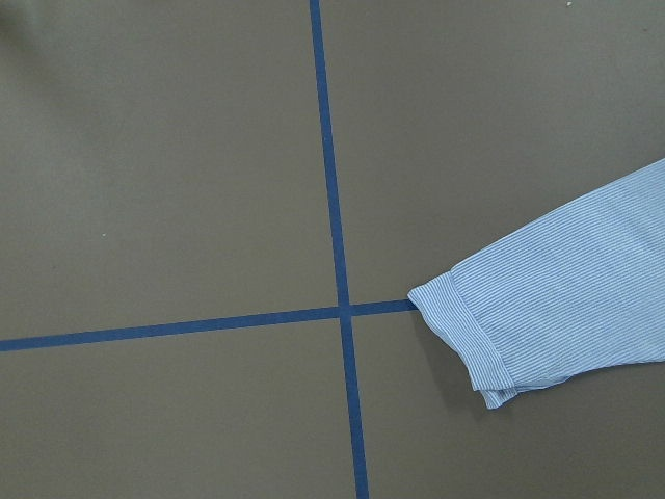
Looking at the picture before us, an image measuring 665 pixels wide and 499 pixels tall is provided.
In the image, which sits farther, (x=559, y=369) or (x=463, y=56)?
(x=463, y=56)

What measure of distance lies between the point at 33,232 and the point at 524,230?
17.85 inches

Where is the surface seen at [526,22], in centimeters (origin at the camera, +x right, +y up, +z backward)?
(18.9, 22.5, -47.0)

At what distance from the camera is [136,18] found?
1.650 ft

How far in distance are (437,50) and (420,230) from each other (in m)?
0.182

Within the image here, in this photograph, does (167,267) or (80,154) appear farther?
(80,154)

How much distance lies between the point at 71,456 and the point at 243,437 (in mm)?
150

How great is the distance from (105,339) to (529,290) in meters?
0.373

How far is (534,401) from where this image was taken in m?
0.396

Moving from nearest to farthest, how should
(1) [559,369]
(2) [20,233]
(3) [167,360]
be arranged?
(1) [559,369]
(3) [167,360]
(2) [20,233]

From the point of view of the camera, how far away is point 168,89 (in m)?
0.481

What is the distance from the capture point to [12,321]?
44.0 centimetres

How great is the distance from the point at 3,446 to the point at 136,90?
0.349 meters

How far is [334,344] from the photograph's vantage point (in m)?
0.416

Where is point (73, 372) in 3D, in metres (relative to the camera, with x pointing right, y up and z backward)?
(-0.229, -0.106, -0.426)

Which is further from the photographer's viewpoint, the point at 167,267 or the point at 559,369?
the point at 167,267

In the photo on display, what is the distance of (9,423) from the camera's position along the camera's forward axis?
1.379 ft

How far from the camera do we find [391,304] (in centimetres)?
42.1

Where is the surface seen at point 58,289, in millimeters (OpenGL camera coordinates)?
(-252, -34, -444)

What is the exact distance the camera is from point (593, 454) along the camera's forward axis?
1.258 ft

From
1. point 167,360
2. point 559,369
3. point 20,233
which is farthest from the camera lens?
point 20,233

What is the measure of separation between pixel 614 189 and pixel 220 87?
37.9 centimetres

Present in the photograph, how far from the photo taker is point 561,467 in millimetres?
383
